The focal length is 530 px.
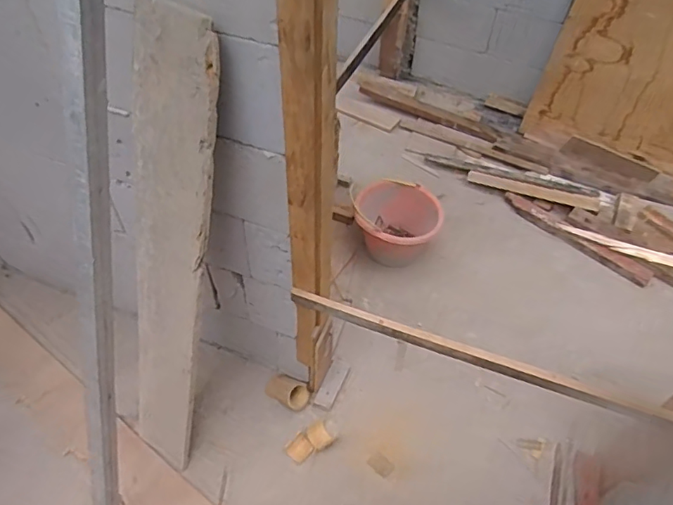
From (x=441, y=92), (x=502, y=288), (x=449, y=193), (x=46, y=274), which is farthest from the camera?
(x=441, y=92)

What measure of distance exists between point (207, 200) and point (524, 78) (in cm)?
181.3

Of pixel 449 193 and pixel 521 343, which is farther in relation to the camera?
pixel 449 193

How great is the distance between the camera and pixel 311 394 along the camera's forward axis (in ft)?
4.78

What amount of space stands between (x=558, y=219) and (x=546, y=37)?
752 millimetres

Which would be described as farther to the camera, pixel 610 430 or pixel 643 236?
pixel 643 236

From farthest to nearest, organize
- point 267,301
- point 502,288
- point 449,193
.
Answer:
point 449,193 → point 502,288 → point 267,301

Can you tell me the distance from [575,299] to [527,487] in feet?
2.32

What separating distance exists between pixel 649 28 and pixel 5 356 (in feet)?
7.62

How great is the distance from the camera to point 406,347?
1576mm

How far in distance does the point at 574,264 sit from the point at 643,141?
634 millimetres

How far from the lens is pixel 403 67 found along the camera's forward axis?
7.974 feet

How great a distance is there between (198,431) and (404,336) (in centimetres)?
66.8

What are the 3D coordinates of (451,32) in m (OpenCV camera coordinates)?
(0.487, -0.931, 2.248)

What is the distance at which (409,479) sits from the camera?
136.4 centimetres

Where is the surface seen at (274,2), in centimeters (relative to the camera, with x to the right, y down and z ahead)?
(-8.0, -32.4, 68.9)

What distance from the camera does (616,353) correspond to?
68.88 inches

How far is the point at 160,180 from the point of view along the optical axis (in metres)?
0.90

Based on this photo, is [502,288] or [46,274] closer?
[46,274]

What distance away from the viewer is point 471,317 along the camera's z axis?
1.74 m

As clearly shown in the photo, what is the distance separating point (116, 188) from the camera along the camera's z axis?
3.756 ft

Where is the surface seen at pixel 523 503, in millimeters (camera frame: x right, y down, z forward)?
(463, 622, 1318)

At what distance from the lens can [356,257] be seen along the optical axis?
1829 millimetres
